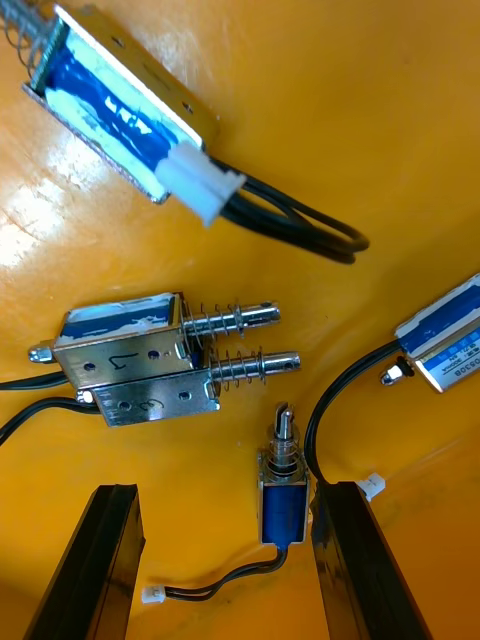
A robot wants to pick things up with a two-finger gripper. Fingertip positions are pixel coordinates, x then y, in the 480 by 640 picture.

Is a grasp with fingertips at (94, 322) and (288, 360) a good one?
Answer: No

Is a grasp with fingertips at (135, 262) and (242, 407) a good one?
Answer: Yes

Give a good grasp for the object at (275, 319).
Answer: [[158, 254], [210, 419]]

